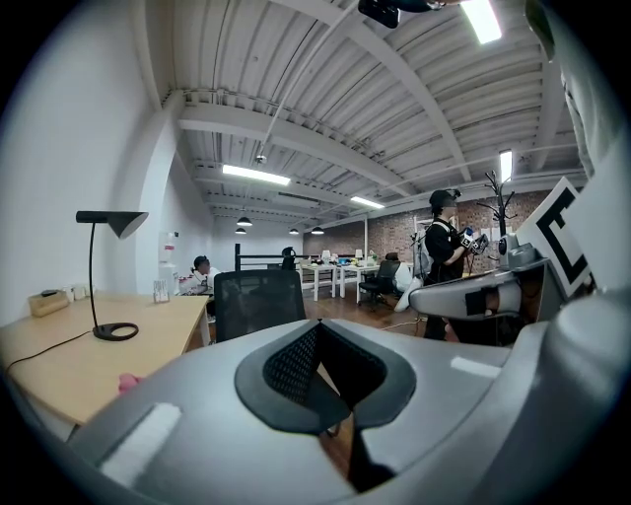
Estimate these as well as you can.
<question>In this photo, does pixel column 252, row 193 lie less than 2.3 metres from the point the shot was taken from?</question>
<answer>no</answer>
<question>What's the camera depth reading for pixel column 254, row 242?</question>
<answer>The camera is separated from pixel column 254, row 242 by 4.90 metres.</answer>
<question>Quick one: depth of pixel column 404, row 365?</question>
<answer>The distance between the lens and pixel column 404, row 365 is 0.05 metres.</answer>
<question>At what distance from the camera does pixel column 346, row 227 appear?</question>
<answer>Pixel column 346, row 227 has a depth from the camera of 5.54 metres.</answer>
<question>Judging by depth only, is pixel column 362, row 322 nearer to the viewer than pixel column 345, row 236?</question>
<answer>yes</answer>
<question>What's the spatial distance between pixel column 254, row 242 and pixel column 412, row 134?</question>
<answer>Pixel column 254, row 242 and pixel column 412, row 134 sit about 5.09 metres from each other.</answer>
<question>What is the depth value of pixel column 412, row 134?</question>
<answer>Measured from the camera, pixel column 412, row 134 is 1.85 metres away.</answer>
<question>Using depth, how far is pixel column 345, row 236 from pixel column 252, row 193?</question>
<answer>The distance from pixel column 345, row 236 to pixel column 252, row 193 is 3.55 metres.</answer>
